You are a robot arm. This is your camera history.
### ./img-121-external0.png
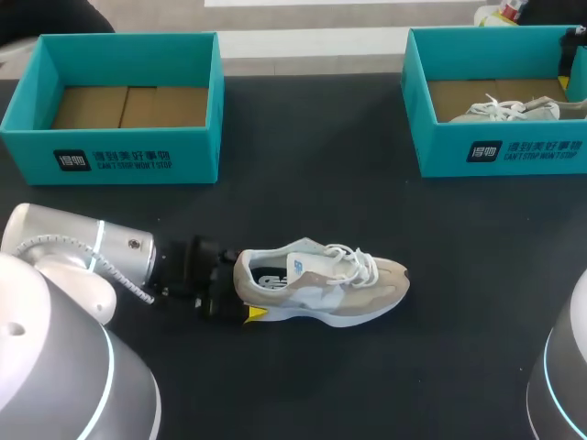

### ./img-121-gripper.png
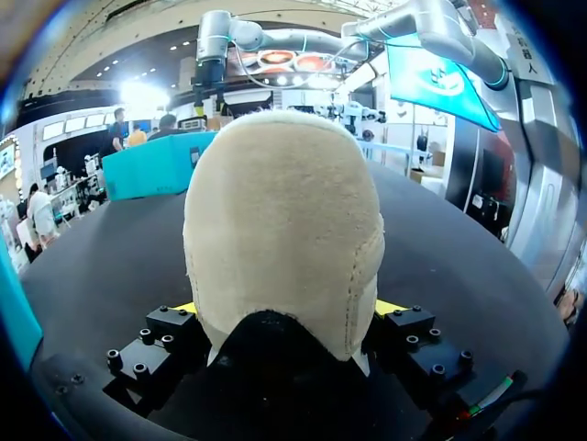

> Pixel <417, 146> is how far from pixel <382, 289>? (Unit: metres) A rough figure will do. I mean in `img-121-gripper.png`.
They're about 3.6 metres apart.
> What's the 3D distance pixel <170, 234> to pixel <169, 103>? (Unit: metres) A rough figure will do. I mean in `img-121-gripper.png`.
The distance is about 7.3 metres.
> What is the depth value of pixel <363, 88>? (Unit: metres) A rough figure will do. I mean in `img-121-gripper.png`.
4.5 metres from the camera.
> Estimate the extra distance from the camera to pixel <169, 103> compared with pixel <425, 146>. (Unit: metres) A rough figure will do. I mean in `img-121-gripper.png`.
by 2.1 metres
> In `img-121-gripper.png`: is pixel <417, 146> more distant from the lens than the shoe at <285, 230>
Yes
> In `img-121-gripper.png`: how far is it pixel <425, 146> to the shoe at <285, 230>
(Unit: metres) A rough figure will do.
Roughly 3.6 metres in a straight line.
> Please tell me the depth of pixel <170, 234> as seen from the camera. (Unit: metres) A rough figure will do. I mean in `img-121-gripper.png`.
The camera is 0.2 metres from pixel <170, 234>.
